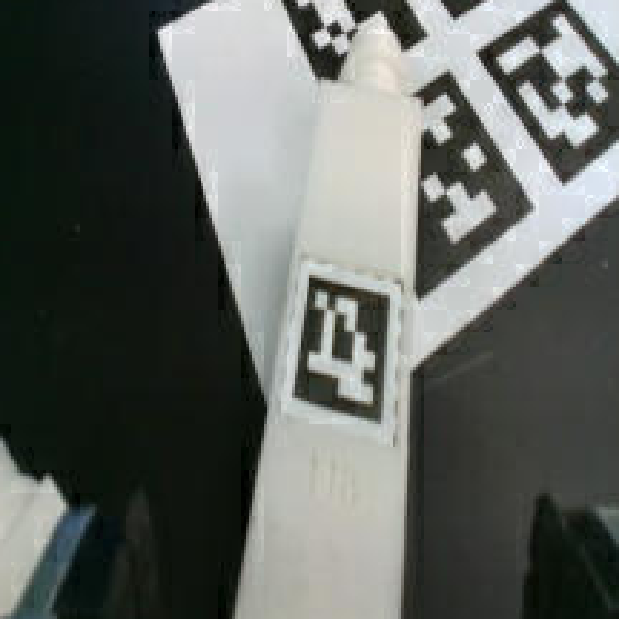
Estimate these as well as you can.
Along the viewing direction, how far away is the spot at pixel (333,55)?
184 mm
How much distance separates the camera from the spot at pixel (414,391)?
131 mm
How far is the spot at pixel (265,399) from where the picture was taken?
132 mm
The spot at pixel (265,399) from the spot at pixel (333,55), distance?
92 mm
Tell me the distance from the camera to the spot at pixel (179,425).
130 mm
